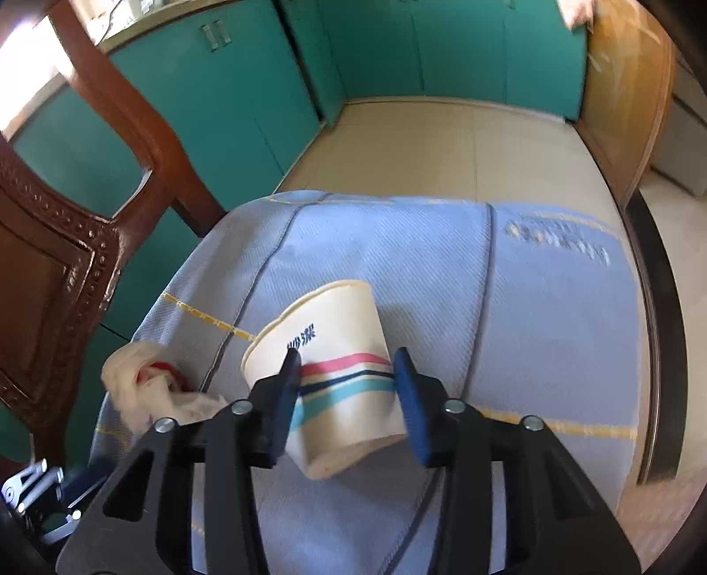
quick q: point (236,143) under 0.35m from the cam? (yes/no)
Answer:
No.
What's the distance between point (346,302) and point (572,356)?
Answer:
Around 140mm.
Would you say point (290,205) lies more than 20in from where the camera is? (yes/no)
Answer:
No.
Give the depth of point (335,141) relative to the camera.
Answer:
Around 1072mm.
